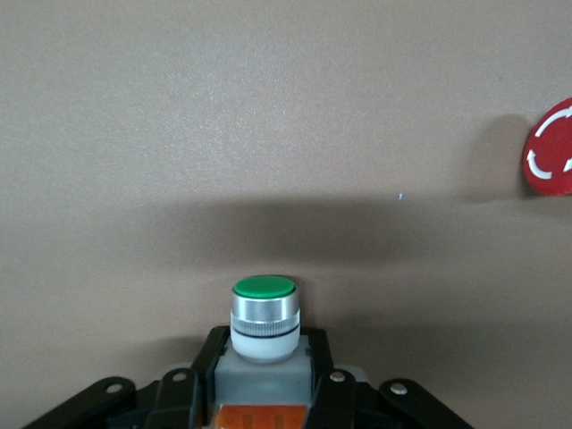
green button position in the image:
264,313
